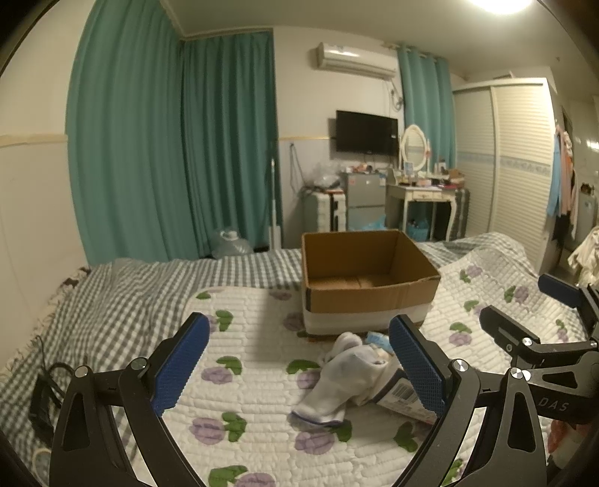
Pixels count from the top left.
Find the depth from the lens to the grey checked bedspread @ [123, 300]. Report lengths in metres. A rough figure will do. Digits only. 0.4
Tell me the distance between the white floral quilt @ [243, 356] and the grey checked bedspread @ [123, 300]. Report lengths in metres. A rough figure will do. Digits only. 0.3
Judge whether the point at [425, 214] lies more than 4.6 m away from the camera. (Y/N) N.
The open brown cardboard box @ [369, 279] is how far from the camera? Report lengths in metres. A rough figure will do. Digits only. 0.5
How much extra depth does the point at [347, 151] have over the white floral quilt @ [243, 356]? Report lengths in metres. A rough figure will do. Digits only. 1.8
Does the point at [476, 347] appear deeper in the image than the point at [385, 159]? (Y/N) N.
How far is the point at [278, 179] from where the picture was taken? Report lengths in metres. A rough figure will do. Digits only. 2.2
